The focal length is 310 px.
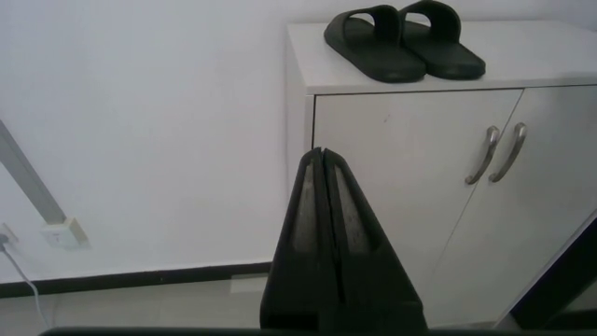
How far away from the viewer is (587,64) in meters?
0.394

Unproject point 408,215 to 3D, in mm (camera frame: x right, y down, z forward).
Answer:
(179, 68, 477)

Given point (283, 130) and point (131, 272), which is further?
point (131, 272)

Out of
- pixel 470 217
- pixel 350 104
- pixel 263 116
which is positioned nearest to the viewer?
pixel 350 104

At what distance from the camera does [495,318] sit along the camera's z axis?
787mm

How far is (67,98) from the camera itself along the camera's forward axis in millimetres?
593

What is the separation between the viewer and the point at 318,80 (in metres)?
0.324

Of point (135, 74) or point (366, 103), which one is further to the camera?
point (135, 74)

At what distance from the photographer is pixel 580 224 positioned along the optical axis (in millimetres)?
555

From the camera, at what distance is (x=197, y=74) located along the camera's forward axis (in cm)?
59.6

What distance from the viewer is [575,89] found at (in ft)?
1.215

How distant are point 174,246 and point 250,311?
30.1 centimetres

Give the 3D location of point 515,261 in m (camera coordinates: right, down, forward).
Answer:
(0.455, 0.184, 0.615)

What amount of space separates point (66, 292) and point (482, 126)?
117.4 cm

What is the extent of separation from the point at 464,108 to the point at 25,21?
0.702m

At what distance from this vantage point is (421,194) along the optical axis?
44.9 centimetres

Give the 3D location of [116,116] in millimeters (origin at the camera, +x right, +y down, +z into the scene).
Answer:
(-370, -116, 625)

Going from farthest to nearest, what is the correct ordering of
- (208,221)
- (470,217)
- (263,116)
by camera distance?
(208,221)
(263,116)
(470,217)

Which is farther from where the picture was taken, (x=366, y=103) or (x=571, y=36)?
(x=571, y=36)

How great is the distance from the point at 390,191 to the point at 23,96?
2.297 feet

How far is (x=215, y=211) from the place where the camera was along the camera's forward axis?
812 millimetres

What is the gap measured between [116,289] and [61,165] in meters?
0.468

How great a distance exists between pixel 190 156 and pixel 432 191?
516 millimetres
